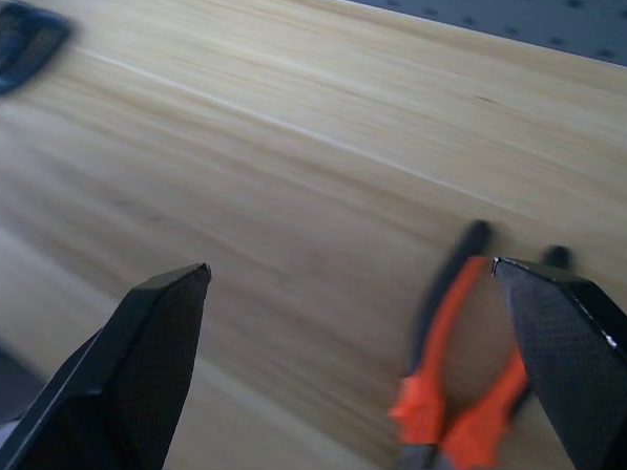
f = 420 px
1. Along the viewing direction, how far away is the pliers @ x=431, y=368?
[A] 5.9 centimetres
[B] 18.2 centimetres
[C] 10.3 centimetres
B
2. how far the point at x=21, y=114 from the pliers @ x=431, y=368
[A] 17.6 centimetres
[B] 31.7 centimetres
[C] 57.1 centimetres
B
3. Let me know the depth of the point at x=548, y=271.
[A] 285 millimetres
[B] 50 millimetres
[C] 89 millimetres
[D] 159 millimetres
C
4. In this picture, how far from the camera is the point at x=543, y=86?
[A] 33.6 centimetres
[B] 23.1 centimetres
B
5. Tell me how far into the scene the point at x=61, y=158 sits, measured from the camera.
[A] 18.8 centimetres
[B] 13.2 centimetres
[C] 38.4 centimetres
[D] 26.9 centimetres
D
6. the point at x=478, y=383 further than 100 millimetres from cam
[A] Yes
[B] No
A
